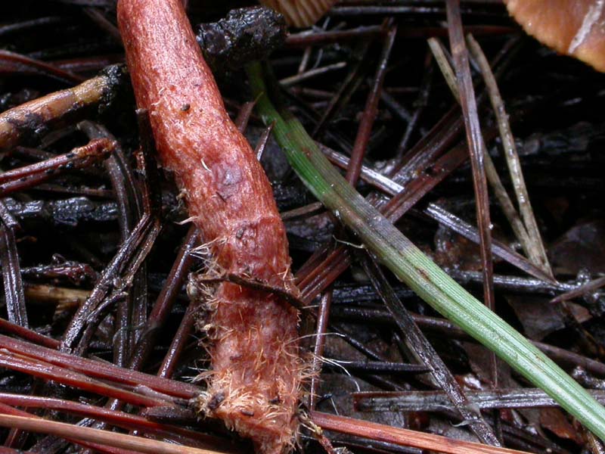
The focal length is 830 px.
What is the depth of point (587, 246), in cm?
11.9
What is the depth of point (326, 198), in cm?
10.6
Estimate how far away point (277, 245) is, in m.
0.088
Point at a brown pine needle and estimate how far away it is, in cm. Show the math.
Location: (512, 157)
Edges: (469, 35), (548, 273)
Apparent size = √((548 - 469)² + (273 - 35)²) = 251 px
Actual size ≈ 3.5 cm
Depth = focal length × actual size / apparent size = 830 × 3.5 / 251 = 11.6 cm
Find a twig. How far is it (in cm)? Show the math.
Location: (428, 356)
Edges: (363, 262), (496, 445)
Apparent size = √((496 - 363)² + (445 - 262)²) = 226 px
Actual size ≈ 2.6 cm
Depth = focal length × actual size / apparent size = 830 × 2.6 / 226 = 9.5 cm
